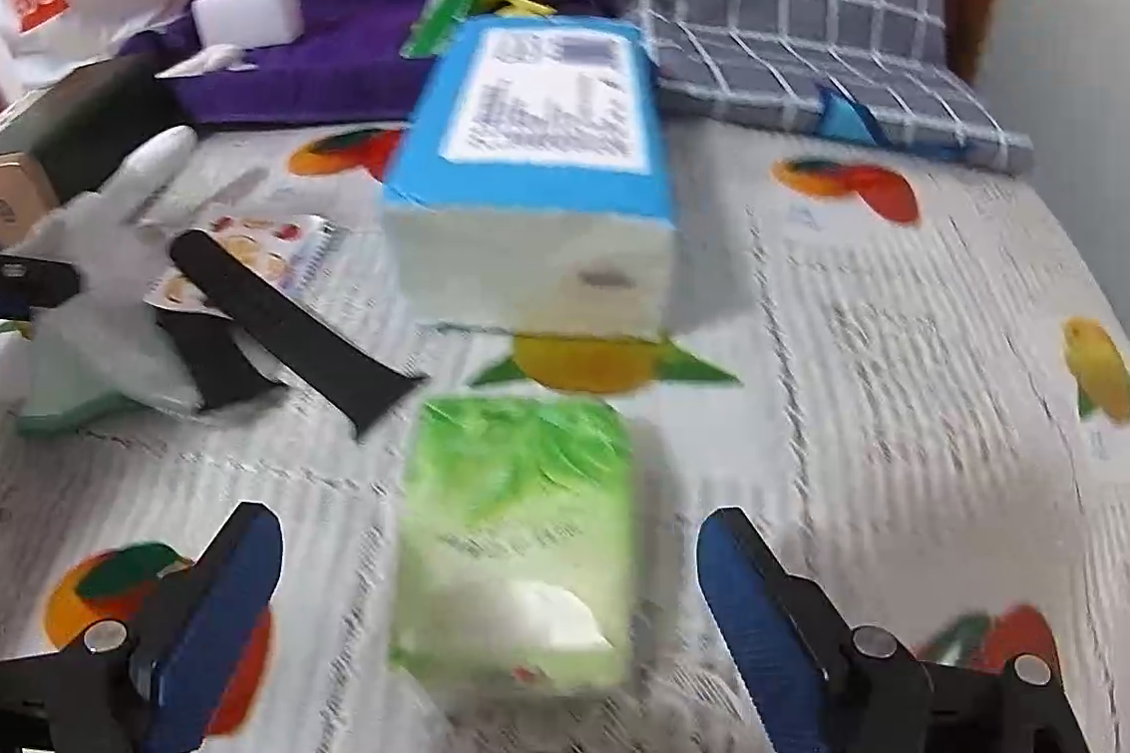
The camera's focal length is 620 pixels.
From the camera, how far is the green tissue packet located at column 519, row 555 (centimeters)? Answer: 13.1 centimeters.
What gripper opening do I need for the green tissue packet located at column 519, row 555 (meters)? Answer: 0.053 meters.
